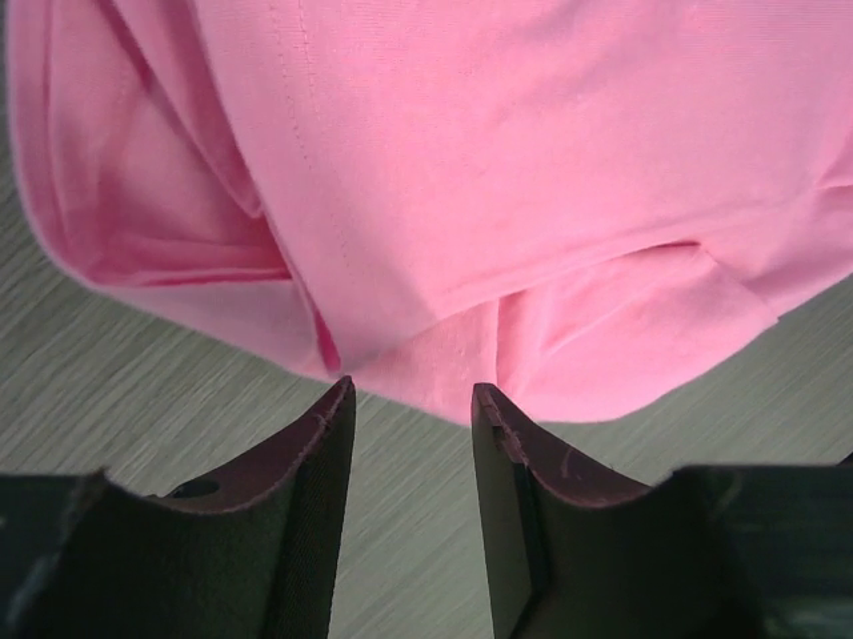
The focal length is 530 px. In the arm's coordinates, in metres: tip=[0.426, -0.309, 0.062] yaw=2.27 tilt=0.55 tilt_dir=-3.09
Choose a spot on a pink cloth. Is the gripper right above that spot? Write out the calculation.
Pink cloth: pixel (557, 200)
Going straight down, the gripper lands at: (393, 352)
Error right in the picture ≈ 0.054 m
Error up in the picture ≈ 0.046 m
Picture right, in the arm's axes = (cos(yaw), sin(yaw)) = (cos(2.27), sin(2.27)) = (-0.644, 0.765)
Picture up, in the arm's axes = (-sin(yaw), cos(yaw)) = (-0.765, -0.644)
Move = error right × picture right + error up × picture up = 0.054 × (-0.644, 0.765) + 0.046 × (-0.765, -0.644) = (-0.070, 0.012) m
Goal = tip + move = (0.426, -0.309) + (-0.070, 0.012) = (0.356, -0.297) m
Length of the move = √((-0.070)² + 0.012²) = 0.071 m
Lined up (within 0.02 m)? 0.071 ≥ 0.02, so no
